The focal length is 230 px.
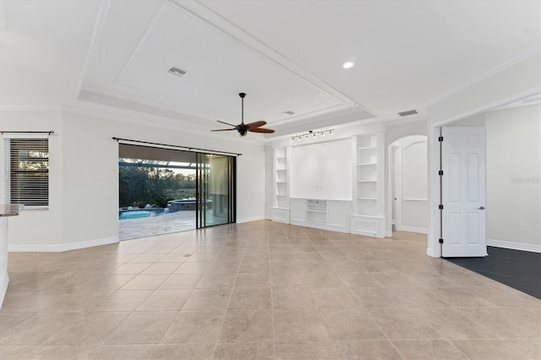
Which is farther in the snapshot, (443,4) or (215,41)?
(215,41)

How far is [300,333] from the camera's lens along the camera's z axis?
81.4 inches

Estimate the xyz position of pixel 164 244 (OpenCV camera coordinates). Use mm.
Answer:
(-2357, 1437, 5098)

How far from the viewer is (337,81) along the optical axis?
3.58 meters

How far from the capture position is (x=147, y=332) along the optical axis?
6.84ft

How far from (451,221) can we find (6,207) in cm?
682

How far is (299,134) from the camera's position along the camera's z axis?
711 cm

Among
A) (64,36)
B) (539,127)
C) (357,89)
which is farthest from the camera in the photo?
(539,127)

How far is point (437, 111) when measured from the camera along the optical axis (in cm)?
422

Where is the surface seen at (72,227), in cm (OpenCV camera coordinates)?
(-401, 97, 464)

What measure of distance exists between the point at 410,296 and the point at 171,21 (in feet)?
13.7

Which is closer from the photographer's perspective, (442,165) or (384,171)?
(442,165)

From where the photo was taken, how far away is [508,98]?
2941 mm

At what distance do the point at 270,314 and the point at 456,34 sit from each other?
11.5 ft

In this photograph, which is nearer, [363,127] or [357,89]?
[357,89]

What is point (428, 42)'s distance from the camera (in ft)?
8.45

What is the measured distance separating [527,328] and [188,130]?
6.87m

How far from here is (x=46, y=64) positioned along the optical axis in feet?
9.78

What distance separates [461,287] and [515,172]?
11.9 feet

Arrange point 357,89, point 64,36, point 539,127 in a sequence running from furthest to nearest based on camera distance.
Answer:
1. point 539,127
2. point 357,89
3. point 64,36

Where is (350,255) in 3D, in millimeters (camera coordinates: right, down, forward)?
(1501, 1422, 4312)

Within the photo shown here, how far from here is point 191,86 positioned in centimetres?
425

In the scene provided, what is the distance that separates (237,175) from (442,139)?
5582 mm
